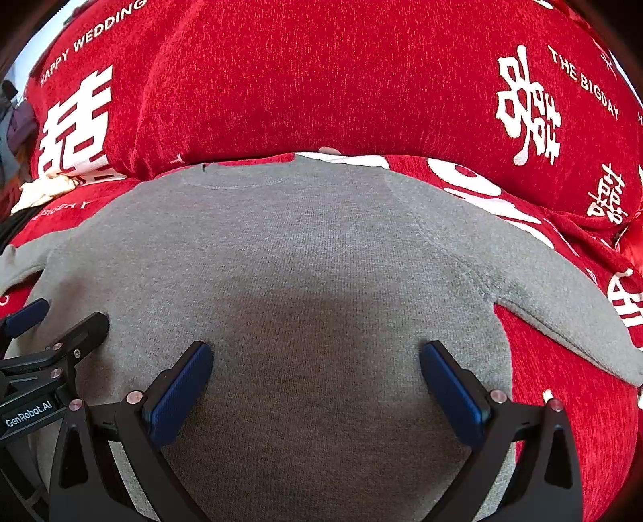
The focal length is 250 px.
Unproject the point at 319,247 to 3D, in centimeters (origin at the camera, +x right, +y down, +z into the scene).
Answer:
(0.2, -1.7, 16.7)

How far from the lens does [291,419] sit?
0.093 m

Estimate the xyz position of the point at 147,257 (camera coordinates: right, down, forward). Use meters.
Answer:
(-0.134, -0.012, 0.165)

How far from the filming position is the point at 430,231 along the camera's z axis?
0.179 meters

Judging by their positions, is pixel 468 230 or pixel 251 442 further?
pixel 468 230

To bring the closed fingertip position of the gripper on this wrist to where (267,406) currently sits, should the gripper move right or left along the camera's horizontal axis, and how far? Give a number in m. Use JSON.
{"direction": "left", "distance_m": 0.022}

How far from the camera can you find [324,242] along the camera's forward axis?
17.0 cm

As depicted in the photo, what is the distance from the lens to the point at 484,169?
280mm

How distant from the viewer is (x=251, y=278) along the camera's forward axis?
0.150m

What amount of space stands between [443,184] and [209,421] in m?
0.319

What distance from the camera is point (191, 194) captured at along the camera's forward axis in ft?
0.754

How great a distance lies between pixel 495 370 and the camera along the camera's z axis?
9.5 centimetres

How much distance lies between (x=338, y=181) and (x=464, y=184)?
0.176 meters

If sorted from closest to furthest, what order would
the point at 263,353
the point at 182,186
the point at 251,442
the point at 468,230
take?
the point at 251,442
the point at 263,353
the point at 468,230
the point at 182,186

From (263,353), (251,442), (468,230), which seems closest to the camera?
(251,442)

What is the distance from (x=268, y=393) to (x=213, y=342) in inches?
1.61

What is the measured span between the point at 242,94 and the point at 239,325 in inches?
11.46

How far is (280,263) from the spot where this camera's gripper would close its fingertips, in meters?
0.057

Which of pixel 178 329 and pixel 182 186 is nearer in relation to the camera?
pixel 178 329

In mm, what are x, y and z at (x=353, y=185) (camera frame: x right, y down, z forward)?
(35, -84, 227)

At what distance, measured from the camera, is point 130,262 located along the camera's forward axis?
161mm

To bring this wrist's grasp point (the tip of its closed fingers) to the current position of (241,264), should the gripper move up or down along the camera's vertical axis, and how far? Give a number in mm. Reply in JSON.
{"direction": "up", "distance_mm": 42}

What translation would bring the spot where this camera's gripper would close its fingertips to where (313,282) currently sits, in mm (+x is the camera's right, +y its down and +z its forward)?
(-3, -31, 17)

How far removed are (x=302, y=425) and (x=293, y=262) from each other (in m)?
0.098

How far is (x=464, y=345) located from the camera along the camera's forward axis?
0.109 m

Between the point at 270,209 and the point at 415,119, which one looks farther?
the point at 415,119

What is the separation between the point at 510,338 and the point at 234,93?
377 mm
